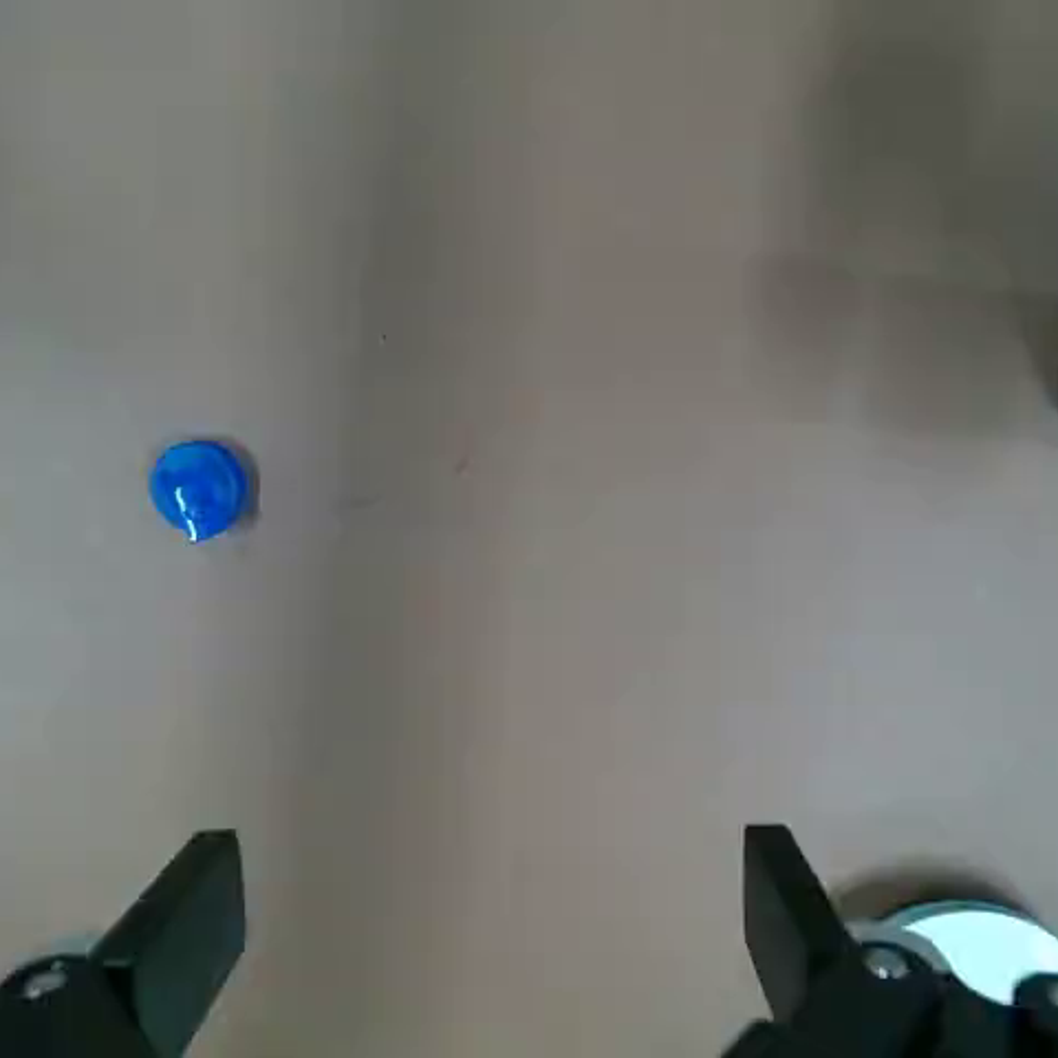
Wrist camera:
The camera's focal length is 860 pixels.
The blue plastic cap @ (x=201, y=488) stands 41mm high.
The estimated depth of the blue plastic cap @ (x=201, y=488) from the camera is 546mm.
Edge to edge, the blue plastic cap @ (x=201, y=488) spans 63mm.
